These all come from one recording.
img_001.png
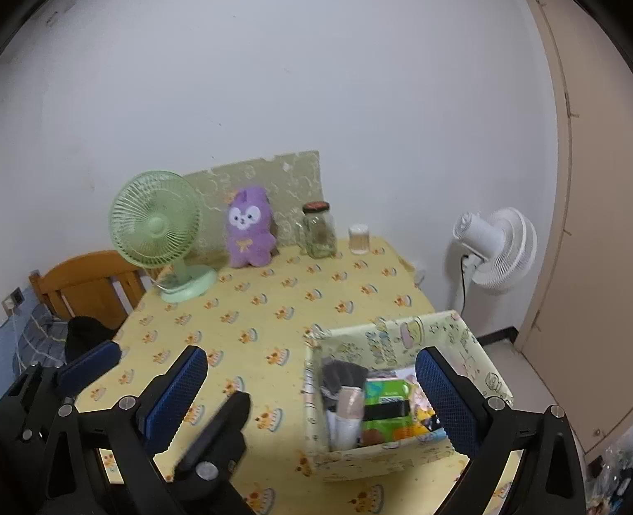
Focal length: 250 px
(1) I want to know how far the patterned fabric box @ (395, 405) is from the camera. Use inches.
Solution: 8.3
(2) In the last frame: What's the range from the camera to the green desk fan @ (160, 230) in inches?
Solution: 17.8
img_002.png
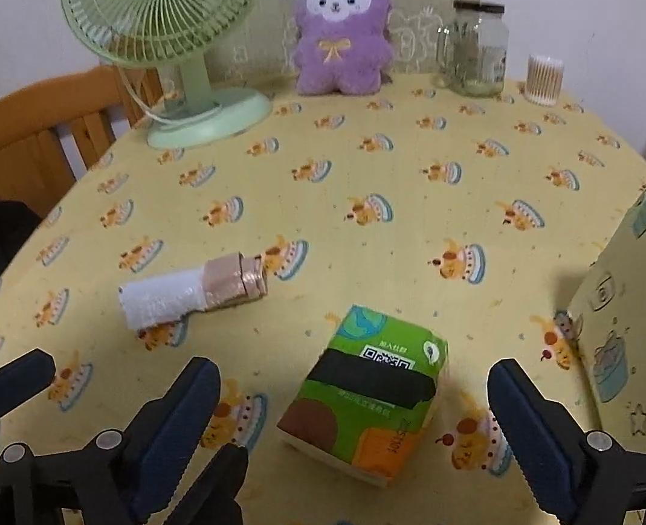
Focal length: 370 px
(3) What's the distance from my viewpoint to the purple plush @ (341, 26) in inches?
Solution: 16.6
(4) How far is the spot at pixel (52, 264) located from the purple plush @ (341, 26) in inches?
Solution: 17.2
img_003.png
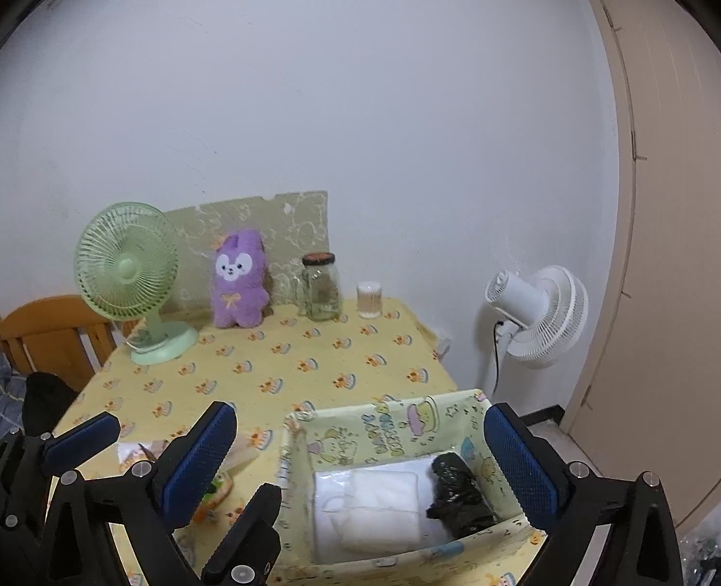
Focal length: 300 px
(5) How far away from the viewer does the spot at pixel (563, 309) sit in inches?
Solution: 23.5
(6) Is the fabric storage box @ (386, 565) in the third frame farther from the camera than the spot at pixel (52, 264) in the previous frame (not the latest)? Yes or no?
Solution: no
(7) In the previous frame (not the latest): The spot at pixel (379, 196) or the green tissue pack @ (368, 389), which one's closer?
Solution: green tissue pack @ (368, 389)
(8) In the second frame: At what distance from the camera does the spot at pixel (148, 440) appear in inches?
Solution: 2.8
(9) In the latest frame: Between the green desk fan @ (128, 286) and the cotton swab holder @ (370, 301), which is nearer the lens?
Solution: green desk fan
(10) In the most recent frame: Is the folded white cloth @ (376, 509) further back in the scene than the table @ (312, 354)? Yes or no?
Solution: no
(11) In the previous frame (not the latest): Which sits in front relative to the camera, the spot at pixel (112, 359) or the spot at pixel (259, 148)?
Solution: spot at pixel (112, 359)
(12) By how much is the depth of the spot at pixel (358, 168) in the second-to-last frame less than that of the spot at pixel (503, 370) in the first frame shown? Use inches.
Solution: 25.6
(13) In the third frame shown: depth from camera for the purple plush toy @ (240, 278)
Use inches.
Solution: 24.2
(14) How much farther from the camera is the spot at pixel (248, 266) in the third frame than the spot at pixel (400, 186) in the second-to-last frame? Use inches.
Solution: 13.0
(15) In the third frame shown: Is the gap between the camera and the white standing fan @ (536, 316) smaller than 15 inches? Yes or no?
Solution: no
